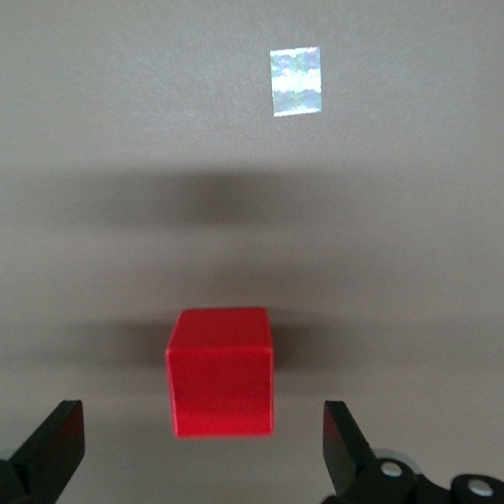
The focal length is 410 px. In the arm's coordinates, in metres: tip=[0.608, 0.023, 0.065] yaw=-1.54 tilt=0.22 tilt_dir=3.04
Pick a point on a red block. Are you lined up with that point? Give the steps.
Red block: at (221, 347)
Going straight down, the gripper lands at: (209, 373)
Gap right in the picture ~ 0.005 m
Gap up in the picture ~ 0.013 m
Picture right, in the arm's axes = (cos(yaw), sin(yaw)) = (cos(-1.54), sin(-1.54)) = (0.031, -1.000)
Picture up, in the arm's axes = (-sin(yaw), cos(yaw)) = (1.000, 0.031)
Move = gap right * picture right + gap up * picture up = 0.005 * (0.031, -1.000) + 0.013 * (1.000, 0.031) = (0.013, -0.005) m
New position = tip + move = (0.608, 0.023) + (0.013, -0.005) = (0.621, 0.018) m
Distance to move = sqrt(0.013**2 + (-0.005)**2) = 0.014 m
Lined up (within 0.02 m)? 0.014 < 0.02, so yes
